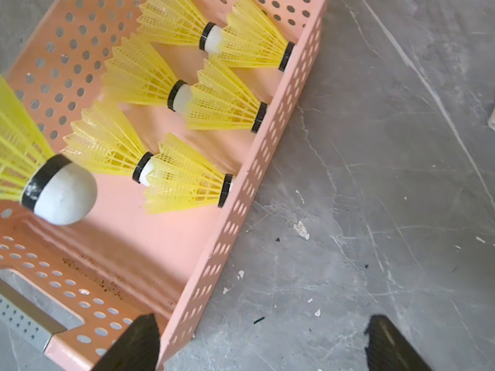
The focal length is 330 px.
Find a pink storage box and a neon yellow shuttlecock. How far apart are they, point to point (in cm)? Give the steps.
Pink storage box: pixel (125, 264), depth ≈ 28.5 cm
Neon yellow shuttlecock: pixel (187, 183), depth ≈ 25.9 cm
Offset across the image ≈ 9.0 cm
Depth offset = 28.5 - 25.9 = 2.6 cm
Total distance = √(offset across the image² + depth offset²) = √(9.0² + 2.6²) = 9.4 cm
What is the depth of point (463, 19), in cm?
30.7
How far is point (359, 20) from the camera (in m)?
0.323
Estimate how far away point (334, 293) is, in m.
0.253
